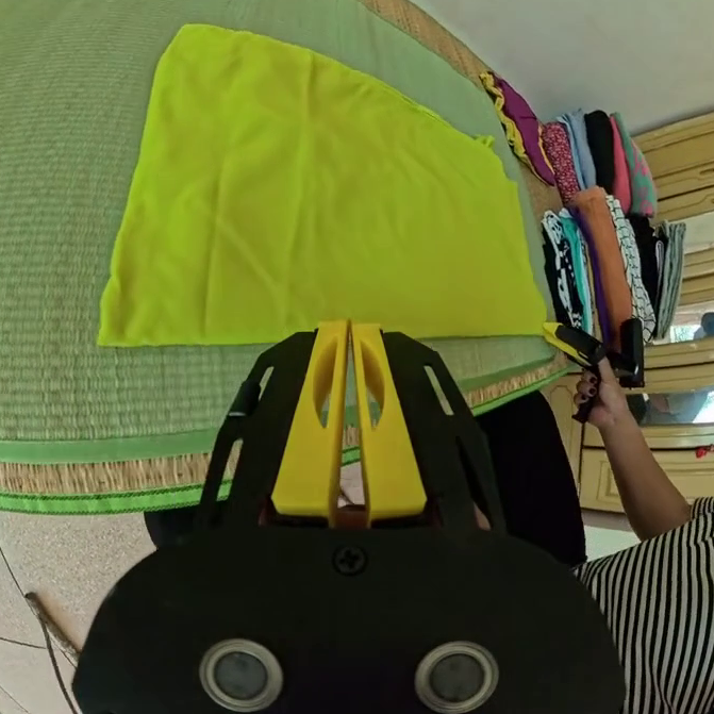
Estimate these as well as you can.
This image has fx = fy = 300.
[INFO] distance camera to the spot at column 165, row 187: 20.4cm
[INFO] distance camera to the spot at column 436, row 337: 39.1cm
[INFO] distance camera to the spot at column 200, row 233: 22.0cm
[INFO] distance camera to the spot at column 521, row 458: 46.4cm
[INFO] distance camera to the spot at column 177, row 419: 21.3cm
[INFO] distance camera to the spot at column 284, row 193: 26.7cm
